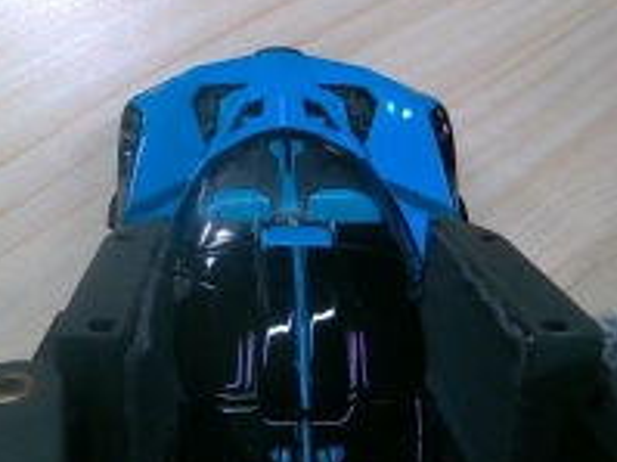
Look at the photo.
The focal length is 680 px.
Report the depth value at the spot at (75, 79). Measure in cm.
16.8
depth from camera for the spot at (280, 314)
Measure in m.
0.089
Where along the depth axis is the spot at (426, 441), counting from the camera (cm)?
8.7
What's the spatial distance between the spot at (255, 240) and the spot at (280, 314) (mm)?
12
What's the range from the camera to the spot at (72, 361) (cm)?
6.7
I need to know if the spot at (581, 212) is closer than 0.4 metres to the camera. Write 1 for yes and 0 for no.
1
